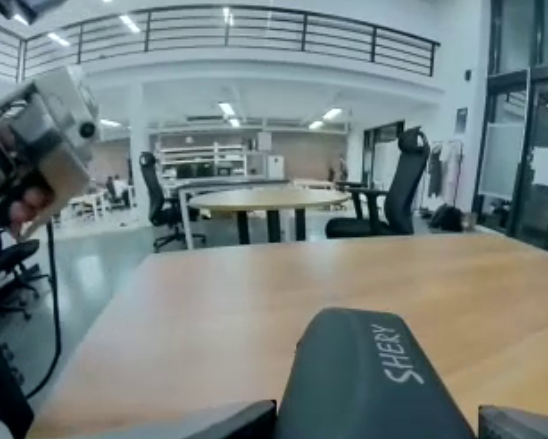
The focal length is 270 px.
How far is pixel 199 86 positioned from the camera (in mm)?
4343

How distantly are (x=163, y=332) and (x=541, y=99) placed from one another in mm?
4420

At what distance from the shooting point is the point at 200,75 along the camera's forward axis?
4075mm

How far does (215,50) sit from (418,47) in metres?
3.21

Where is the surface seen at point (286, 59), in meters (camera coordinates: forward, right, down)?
(3.952, 0.057, -2.353)

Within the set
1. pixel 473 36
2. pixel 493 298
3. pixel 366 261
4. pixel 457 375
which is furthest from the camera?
pixel 473 36

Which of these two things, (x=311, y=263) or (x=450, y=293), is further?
(x=311, y=263)

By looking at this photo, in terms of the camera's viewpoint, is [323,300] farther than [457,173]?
No

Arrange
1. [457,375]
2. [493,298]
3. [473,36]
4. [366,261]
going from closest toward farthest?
[457,375] < [493,298] < [366,261] < [473,36]

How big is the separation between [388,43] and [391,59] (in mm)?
276

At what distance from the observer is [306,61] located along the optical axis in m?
3.96

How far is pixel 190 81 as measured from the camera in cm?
420.6

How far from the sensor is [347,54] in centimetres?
400.0

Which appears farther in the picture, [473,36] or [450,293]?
[473,36]

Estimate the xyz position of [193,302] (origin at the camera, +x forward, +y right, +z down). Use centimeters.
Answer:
(38.7, -11.7, 11.2)

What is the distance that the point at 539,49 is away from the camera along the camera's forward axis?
2.30m

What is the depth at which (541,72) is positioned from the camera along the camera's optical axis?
2270mm

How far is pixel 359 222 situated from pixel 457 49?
13.102 feet

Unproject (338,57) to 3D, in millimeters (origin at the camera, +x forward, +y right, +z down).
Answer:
(3954, 815, -2512)

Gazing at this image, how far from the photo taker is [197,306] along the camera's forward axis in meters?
0.38

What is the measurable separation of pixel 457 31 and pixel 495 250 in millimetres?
4946

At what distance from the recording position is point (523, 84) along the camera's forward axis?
8.573 feet

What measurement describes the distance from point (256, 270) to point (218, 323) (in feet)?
0.58
